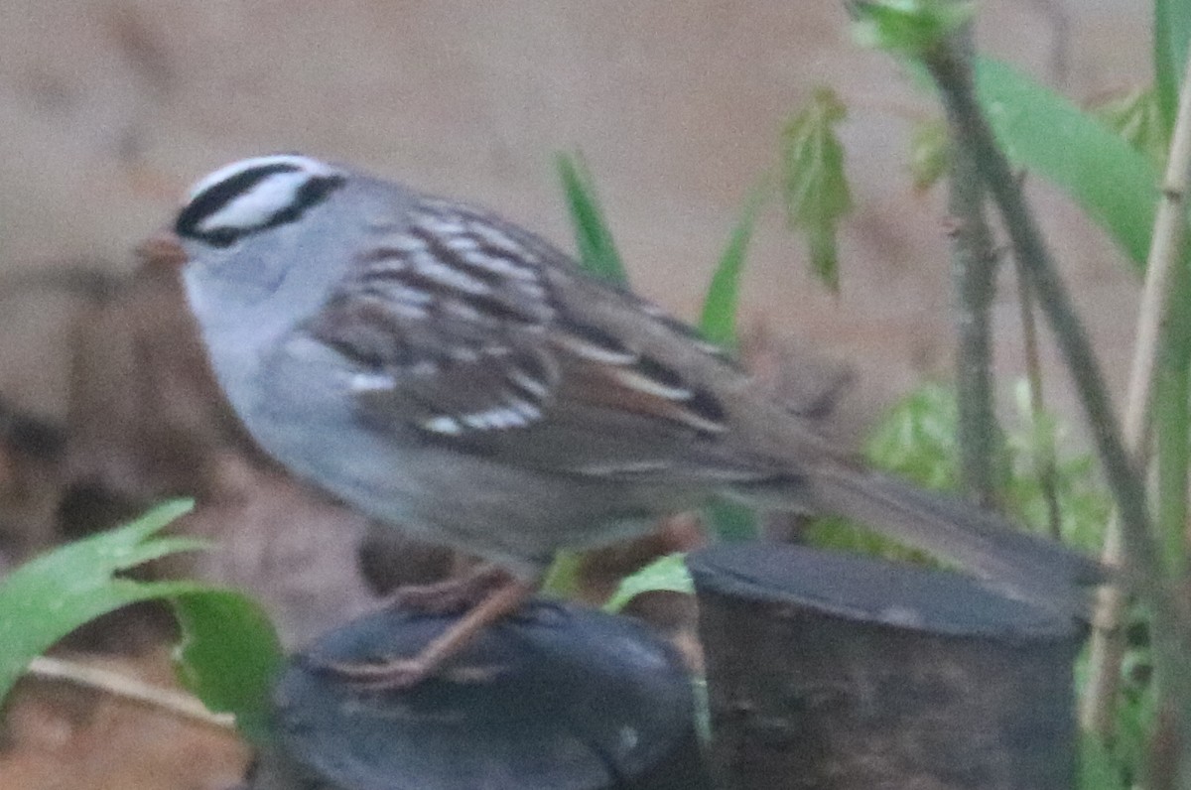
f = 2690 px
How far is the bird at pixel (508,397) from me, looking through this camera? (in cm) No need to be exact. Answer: 42
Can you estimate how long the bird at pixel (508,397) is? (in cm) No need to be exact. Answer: 15
